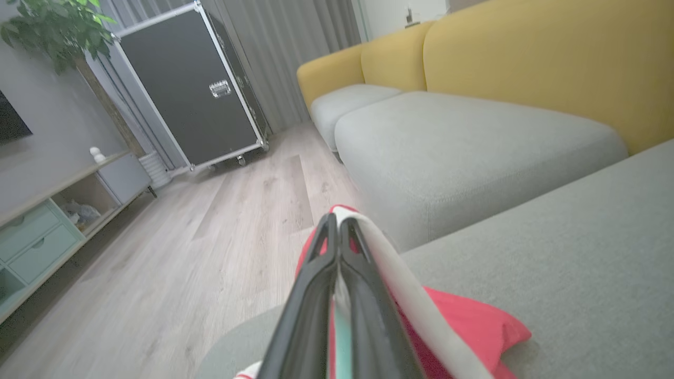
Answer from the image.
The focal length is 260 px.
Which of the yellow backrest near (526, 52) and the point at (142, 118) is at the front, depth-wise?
It's the yellow backrest near (526, 52).
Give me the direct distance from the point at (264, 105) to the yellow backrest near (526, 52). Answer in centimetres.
~305.2 centimetres
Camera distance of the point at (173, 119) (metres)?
Roughly 2.167 metres from the viewpoint.
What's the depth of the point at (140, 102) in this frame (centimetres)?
294.9 centimetres.
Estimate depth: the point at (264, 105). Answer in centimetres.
I'd estimate 331.7 centimetres.
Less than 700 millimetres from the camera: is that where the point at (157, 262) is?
No
